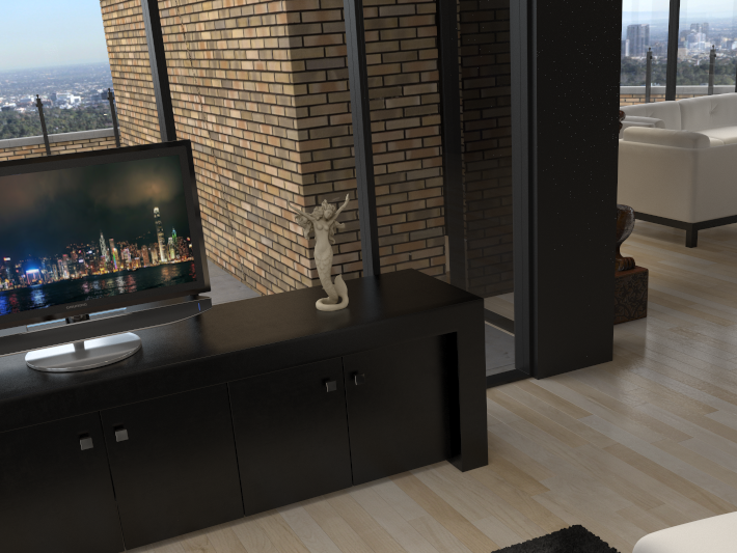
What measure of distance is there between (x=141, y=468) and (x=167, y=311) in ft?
1.93

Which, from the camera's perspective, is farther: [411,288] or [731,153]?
[731,153]

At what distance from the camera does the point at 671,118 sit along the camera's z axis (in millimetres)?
9485

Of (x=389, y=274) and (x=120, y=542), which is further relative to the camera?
(x=389, y=274)

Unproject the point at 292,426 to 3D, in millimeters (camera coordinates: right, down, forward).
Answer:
(-295, 580, 3499)

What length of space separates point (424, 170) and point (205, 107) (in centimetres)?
106

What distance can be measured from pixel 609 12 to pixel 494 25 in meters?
0.58

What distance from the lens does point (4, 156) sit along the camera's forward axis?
139 inches

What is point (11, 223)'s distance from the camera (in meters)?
3.13

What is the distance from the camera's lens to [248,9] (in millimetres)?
3825

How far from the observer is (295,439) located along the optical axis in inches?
138

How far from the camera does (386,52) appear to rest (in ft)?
13.5

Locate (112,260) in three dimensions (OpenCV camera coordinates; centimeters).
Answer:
(-91, -5, 330)

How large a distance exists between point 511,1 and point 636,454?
2.12 meters

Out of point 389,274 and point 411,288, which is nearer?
point 411,288

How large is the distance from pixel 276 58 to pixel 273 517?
188cm

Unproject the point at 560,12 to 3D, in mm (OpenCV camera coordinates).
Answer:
(876, -1196, 4335)

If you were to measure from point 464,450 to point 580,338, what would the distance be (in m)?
1.32

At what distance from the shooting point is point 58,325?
3264 millimetres

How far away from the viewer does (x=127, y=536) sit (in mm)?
3298

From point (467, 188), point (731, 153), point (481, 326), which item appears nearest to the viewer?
point (481, 326)

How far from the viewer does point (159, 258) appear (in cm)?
337

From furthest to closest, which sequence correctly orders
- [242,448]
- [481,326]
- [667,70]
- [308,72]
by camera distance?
[667,70] > [308,72] > [481,326] > [242,448]
